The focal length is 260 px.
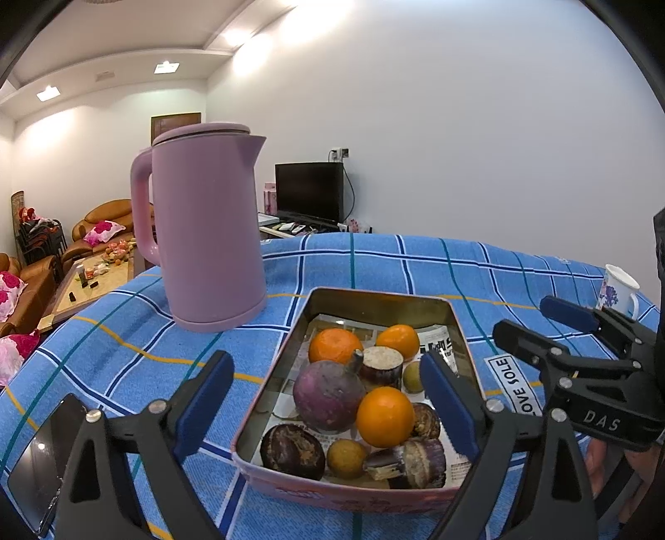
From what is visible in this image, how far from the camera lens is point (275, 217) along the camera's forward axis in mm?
2186

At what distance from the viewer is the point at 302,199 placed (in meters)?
1.951

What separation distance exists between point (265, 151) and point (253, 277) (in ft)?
8.199

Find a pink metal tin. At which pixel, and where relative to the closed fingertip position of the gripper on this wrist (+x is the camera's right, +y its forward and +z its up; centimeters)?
(376, 296), offset (5.3, 13.1, 2.2)

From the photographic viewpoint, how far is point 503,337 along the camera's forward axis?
0.404ft

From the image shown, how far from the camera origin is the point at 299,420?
0.550 ft

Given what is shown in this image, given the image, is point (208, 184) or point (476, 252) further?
point (476, 252)

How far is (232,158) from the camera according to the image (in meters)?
0.220

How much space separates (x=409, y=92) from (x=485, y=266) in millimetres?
1428

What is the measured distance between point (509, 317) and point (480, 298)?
0.177ft

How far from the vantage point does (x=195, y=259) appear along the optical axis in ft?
0.785

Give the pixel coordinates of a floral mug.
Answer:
[617, 287]

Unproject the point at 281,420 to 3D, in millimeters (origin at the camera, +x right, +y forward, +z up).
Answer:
(-32, 165, -100)

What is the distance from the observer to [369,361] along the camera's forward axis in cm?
18.5

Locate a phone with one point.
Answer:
(40, 457)

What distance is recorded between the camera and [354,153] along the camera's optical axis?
5.321 ft

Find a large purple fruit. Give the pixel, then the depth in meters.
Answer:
[328, 395], 0.147 meters

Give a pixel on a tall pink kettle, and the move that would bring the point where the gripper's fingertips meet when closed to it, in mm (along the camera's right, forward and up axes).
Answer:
(206, 227), offset (-120, 100, 92)

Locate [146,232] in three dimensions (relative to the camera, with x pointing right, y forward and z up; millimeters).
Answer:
(-242, 276, 70)

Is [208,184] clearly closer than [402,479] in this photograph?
No

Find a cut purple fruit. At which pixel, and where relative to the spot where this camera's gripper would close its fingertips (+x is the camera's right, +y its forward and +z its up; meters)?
(381,364), offset (0.042, 0.051, -0.025)

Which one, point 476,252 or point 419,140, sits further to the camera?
point 419,140

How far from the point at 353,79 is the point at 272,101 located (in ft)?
3.400
